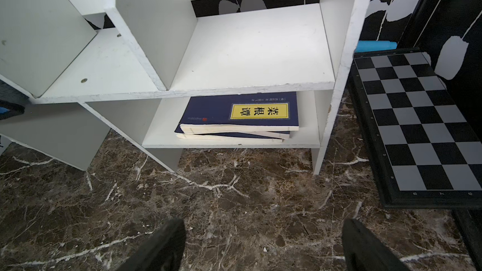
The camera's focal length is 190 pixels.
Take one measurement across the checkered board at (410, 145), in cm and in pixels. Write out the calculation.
Real span ≈ 20.7 cm
Edges: (373, 170), (460, 113)
Span in pixels = sqrt((460 - 373)^2 + (170 - 113)^2) = 104 px
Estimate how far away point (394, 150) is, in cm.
35.0
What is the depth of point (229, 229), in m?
0.35
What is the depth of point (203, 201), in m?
0.39
